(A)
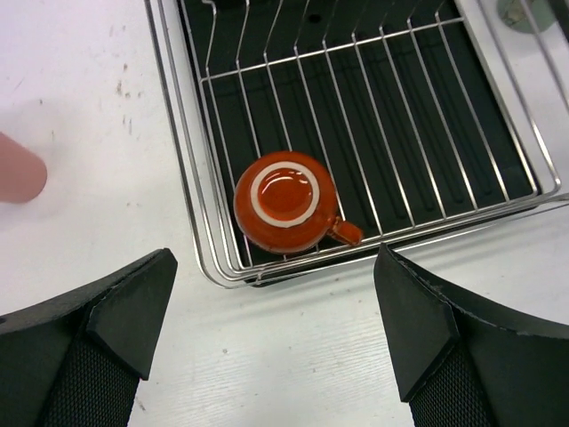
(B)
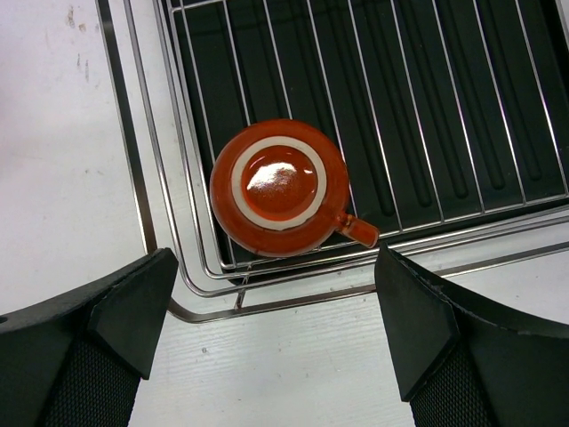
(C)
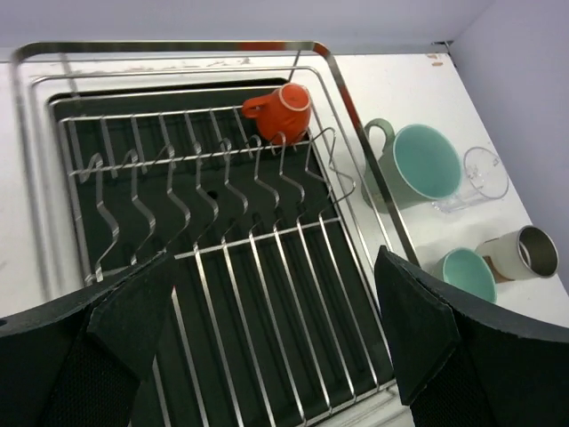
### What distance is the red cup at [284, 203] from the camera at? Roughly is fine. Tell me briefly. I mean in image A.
It's about 25 cm away.

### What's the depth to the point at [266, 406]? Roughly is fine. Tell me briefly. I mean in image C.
35 cm from the camera.

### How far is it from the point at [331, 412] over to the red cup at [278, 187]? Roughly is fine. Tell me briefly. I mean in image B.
About 22 cm apart.

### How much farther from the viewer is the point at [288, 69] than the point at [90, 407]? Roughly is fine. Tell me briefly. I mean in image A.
It's 29 cm farther away.

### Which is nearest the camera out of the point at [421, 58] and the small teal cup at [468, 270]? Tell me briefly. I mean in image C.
The small teal cup at [468, 270] is the nearer one.

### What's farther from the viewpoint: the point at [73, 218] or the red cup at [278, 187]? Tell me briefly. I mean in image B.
The point at [73, 218], I'd say.

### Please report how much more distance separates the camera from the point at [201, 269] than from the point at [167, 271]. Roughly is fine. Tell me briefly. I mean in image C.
Approximately 23 cm.

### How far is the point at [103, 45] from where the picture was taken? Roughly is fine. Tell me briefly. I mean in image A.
The depth is 42 cm.

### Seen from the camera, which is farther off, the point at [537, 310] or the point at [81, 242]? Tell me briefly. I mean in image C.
The farther one is the point at [537, 310].

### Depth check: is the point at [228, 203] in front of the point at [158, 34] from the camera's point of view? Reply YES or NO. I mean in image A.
YES.

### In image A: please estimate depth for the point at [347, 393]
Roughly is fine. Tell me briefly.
It's about 34 cm away.

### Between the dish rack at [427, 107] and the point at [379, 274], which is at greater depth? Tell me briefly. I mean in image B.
My answer is the dish rack at [427, 107].

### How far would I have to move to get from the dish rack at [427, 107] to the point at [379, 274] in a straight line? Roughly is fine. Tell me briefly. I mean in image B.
approx 19 cm

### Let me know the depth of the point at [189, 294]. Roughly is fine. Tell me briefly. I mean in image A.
36 cm or so.

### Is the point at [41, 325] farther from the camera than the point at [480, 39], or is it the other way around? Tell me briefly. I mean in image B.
The point at [480, 39] is more distant.

